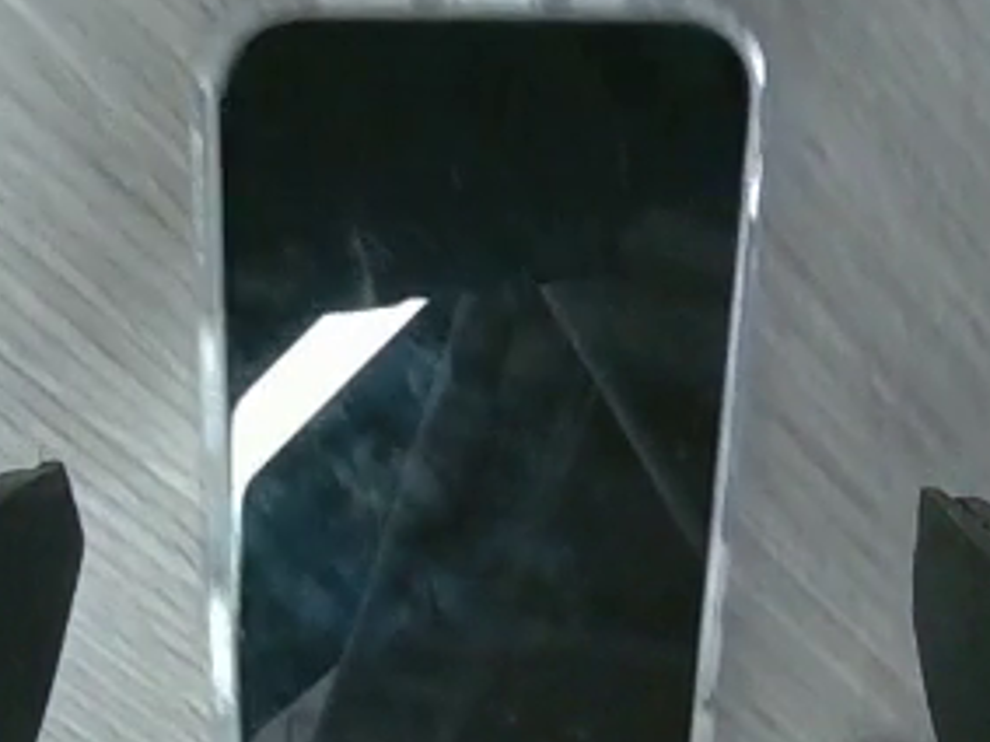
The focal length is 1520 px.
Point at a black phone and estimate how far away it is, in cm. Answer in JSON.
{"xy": [481, 152], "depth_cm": 19.7}
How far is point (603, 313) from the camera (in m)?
0.208
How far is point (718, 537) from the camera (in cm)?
22.7
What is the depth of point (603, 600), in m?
0.225
